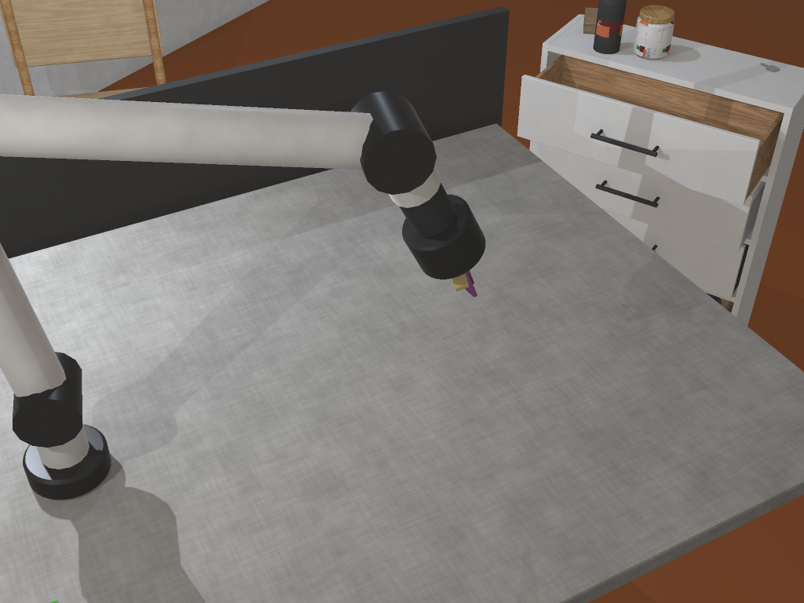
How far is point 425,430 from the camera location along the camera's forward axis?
1294 mm

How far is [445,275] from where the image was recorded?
3.753 ft

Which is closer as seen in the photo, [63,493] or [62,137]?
[62,137]

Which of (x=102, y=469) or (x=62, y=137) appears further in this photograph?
(x=102, y=469)

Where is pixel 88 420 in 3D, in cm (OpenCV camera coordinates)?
(-40.7, 15.4, 130.9)

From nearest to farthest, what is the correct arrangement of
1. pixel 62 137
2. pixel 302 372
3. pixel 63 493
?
pixel 62 137
pixel 63 493
pixel 302 372

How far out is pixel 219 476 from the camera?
1235mm

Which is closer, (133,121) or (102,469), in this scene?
(133,121)

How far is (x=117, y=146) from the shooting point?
951 mm

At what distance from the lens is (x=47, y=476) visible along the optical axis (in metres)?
1.190

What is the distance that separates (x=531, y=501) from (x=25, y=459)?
0.609 m

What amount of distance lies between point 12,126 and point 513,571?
0.697 m

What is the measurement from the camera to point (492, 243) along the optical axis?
161.1 centimetres

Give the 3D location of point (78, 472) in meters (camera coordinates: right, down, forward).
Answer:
(-0.383, 0.202, 1.195)

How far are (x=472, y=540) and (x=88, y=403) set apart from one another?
21.36 inches

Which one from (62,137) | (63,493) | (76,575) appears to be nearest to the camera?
(62,137)

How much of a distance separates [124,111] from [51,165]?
0.639 metres

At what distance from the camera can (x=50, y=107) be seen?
93.3cm

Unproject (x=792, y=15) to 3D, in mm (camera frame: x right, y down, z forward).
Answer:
(1763, -1292, 4554)

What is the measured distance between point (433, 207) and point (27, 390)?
49.0cm

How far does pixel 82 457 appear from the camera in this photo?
1210mm

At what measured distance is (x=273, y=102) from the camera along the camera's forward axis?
5.423ft

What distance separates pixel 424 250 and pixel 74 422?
0.441 metres
